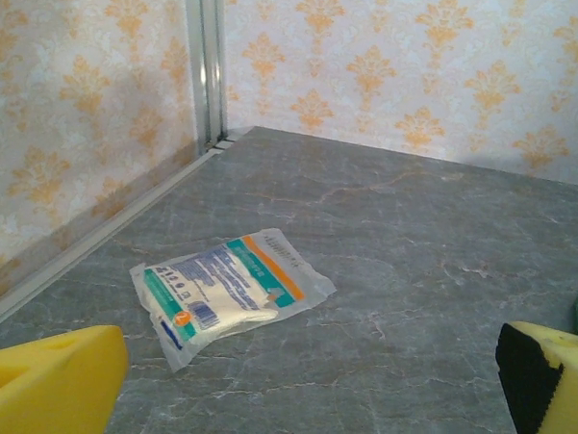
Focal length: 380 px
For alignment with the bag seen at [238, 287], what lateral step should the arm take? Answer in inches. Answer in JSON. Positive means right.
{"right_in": -2.0}
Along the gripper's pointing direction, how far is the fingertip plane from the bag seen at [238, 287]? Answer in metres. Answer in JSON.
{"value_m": 0.147}
